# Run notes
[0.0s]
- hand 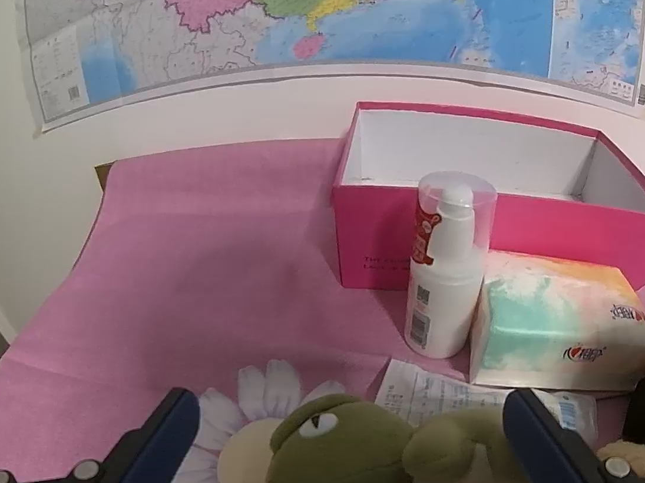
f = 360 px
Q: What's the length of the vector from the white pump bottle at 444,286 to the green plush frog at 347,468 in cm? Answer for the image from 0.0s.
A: 11.4
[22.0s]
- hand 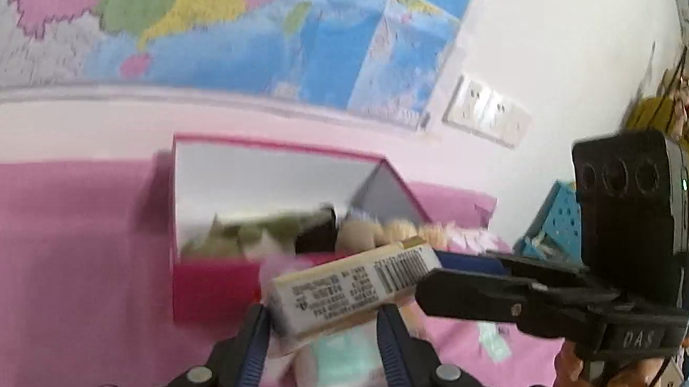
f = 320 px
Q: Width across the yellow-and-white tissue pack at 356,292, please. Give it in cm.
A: 2.7
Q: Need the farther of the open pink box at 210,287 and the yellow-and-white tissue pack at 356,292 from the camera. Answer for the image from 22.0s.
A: open pink box
